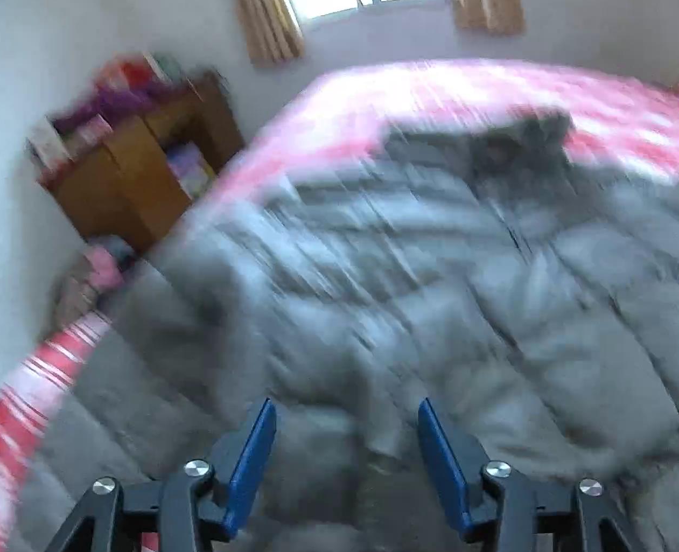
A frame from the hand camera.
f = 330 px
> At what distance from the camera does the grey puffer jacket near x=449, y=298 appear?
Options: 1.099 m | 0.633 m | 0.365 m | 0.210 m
0.210 m
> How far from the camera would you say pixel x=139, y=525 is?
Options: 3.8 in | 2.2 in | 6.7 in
2.2 in
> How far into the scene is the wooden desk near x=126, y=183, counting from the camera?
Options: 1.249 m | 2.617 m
1.249 m
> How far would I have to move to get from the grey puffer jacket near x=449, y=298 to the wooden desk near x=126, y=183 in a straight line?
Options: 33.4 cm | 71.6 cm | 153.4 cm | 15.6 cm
153.4 cm
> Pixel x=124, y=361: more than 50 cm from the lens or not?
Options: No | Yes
No
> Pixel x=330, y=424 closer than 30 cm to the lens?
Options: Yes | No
Yes
